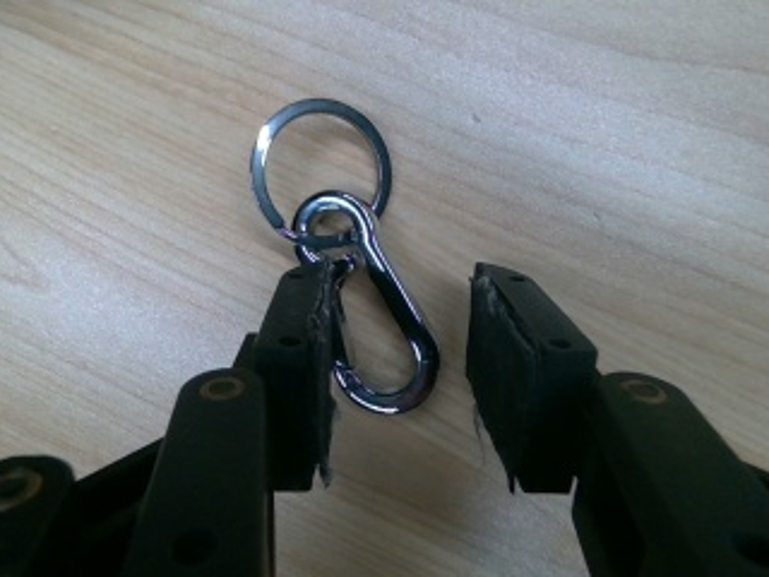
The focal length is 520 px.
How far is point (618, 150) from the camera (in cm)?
11.0
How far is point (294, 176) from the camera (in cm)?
11.3
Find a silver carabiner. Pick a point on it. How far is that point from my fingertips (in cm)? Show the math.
Where the fingertips would meet: pixel (400, 318), depth ≈ 11.2 cm
Silver carabiner: pixel (390, 402), depth ≈ 11.4 cm
Ahead = object depth − fingertip depth = 11.4 − 11.2 = 0.2 cm
Right of the fingertips ≈ -0.2 cm
Down from the fingertips ≈ 1.9 cm
Distance = √(ahead² + right² + down²) = √(0.2² + (-0.2)² + 1.9²) = 1.9 cm
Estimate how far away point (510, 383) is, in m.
0.077
